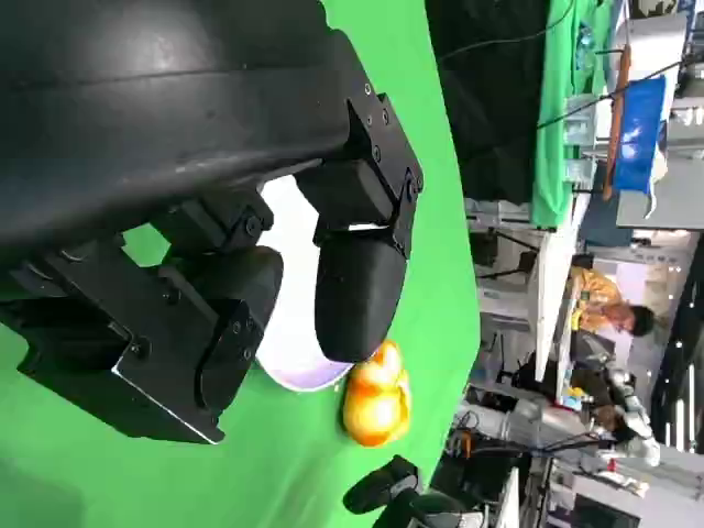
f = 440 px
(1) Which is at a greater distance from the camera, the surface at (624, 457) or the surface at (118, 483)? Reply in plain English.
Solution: The farther one is the surface at (624, 457).
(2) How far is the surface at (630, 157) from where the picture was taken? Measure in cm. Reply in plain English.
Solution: 94.7 centimetres or so.
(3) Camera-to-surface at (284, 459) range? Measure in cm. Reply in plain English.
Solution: It's 34.5 centimetres away.
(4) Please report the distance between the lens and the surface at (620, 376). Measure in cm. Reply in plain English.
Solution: The depth is 226.2 centimetres.
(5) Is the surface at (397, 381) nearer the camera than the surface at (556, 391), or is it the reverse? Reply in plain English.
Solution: The surface at (397, 381) is closest.
